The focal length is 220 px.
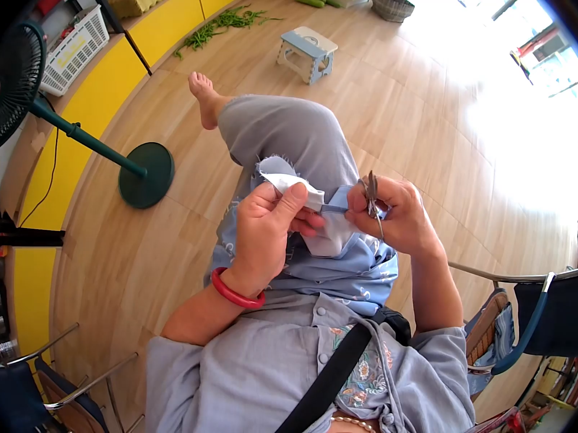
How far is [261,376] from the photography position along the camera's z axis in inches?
7.12

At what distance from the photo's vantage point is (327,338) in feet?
0.754

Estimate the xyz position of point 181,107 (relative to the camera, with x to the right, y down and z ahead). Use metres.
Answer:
(-0.523, -0.545, 0.894)

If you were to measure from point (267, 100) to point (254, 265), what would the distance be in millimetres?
254

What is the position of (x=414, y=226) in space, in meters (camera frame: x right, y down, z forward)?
(0.125, 0.008, 0.196)

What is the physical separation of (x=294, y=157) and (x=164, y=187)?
0.773 m

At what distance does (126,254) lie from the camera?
79.0 centimetres

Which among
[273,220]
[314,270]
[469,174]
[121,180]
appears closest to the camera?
[273,220]

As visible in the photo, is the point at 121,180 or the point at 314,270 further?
the point at 121,180

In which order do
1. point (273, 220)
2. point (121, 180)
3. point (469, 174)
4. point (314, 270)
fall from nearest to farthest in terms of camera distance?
1. point (273, 220)
2. point (314, 270)
3. point (121, 180)
4. point (469, 174)

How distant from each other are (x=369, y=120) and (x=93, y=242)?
1.494 meters

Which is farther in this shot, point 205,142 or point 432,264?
point 205,142

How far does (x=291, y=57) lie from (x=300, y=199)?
1.104 meters

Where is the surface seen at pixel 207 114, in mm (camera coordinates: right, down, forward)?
(-213, -274, 516)

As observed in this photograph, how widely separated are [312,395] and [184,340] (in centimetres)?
18.7

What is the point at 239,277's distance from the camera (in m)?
0.224

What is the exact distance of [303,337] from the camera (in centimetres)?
22.7

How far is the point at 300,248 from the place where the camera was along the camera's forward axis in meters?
0.325

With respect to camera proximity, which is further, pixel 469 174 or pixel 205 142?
pixel 469 174

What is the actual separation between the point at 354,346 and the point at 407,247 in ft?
0.428

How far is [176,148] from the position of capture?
2.829 feet

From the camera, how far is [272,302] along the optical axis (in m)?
0.303

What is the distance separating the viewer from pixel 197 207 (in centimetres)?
85.0
